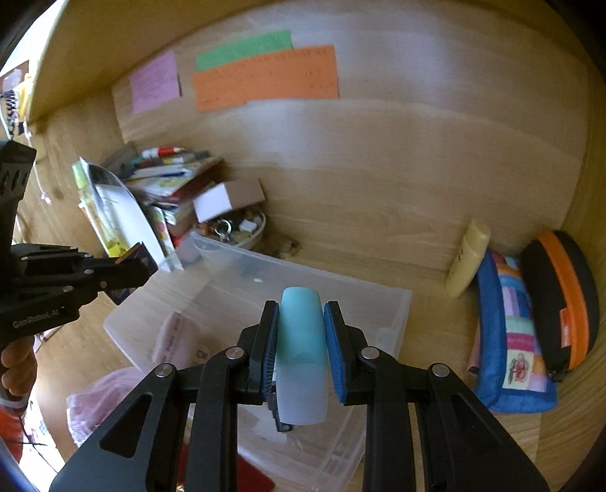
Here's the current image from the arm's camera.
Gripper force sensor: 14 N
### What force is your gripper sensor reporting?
The gripper force sensor reports 14 N.

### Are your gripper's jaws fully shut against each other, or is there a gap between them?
There is a gap between the jaws, so the gripper is partly open.

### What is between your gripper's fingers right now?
A teal and white bottle

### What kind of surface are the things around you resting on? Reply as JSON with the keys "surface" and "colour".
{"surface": "wooden desk or shelf", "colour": "light brown"}

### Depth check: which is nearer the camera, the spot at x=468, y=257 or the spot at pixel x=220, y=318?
the spot at x=468, y=257

